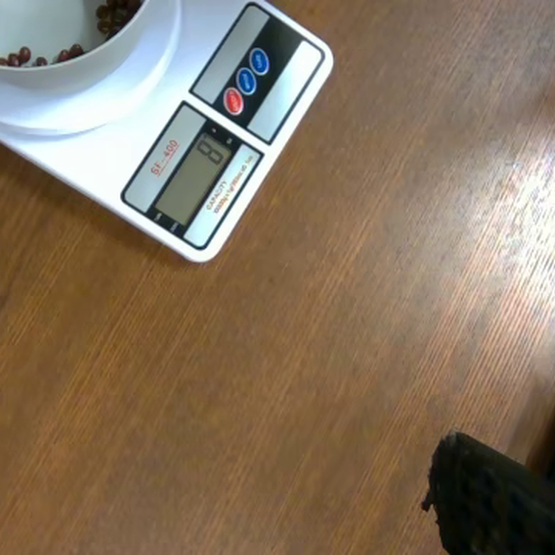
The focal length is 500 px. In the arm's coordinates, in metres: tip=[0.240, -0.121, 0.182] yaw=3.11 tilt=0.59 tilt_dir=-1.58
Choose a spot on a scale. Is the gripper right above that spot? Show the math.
Scale: at (165, 139)
Spot straight below the gripper: (207, 383)
Offset right in the picture ~ -0.025 m
Offset up in the picture ~ 0.135 m
Picture right, in the arm's axes = (cos(yaw), sin(yaw)) = (cos(3.11), sin(3.11)) = (-1.000, 0.032)
Picture up, in the arm's axes = (-sin(yaw), cos(yaw)) = (-0.032, -1.000)
Move = offset right * picture right + offset up * picture up = -0.025 * (-1.000, 0.032) + 0.135 * (-0.032, -1.000) = (0.021, -0.136) m
New position = tip + move = (0.240, -0.121) + (0.021, -0.136) = (0.261, -0.257) m
Length of the move = sqrt(0.021**2 + (-0.136)**2) = 0.138 m
Lined up (within 0.02 m)? 0.138 >= 0.02, so no
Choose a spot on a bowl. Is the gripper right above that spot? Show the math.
Bowl: at (45, 25)
Spot straight below the gripper: (207, 383)
Offset right in the picture ~ -0.089 m
Offset up in the picture ~ 0.189 m
Picture right, in the arm's axes = (cos(yaw), sin(yaw)) = (cos(3.11), sin(3.11)) = (-1.000, 0.032)
Picture up, in the arm's axes = (-sin(yaw), cos(yaw)) = (-0.032, -1.000)
Move = offset right * picture right + offset up * picture up = -0.089 * (-1.000, 0.032) + 0.189 * (-0.032, -1.000) = (0.083, -0.192) m
New position = tip + move = (0.240, -0.121) + (0.083, -0.192) = (0.323, -0.313) m
Length of the move = sqrt(0.083**2 + (-0.192)**2) = 0.209 m
Lined up (within 0.02 m)? 0.209 >= 0.02, so no
